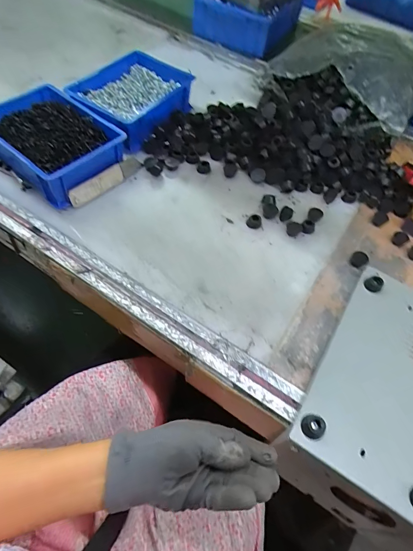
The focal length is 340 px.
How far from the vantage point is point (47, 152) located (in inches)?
18.99

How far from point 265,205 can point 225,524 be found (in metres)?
0.44

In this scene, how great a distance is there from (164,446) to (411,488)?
0.820 feet

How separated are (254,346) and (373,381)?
0.14m

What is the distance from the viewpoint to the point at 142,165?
56.7cm

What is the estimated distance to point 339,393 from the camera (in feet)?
1.27

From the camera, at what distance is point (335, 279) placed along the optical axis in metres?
0.49

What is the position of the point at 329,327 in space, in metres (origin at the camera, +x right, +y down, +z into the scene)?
(0.162, 0.069, 0.447)

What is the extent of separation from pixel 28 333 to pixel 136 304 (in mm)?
1037

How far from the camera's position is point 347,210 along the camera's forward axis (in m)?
0.57

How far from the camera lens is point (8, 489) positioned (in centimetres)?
29.1

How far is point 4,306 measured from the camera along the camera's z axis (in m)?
1.21

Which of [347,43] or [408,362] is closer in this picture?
[408,362]

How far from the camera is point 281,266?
49.2 centimetres

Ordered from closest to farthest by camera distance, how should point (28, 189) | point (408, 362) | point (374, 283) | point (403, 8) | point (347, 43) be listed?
point (408, 362) → point (374, 283) → point (28, 189) → point (347, 43) → point (403, 8)

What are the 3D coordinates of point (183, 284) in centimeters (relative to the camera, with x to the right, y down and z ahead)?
(-3.1, 1.2, 46.7)

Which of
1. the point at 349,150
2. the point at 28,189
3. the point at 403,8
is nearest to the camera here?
the point at 28,189

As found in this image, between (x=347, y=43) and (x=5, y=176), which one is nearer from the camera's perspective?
(x=5, y=176)

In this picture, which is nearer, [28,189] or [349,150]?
[28,189]

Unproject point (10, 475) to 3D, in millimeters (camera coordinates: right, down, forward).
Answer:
(-171, 175, 297)

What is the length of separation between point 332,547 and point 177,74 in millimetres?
882

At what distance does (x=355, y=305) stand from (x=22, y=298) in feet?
3.71

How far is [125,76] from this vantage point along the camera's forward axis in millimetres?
657
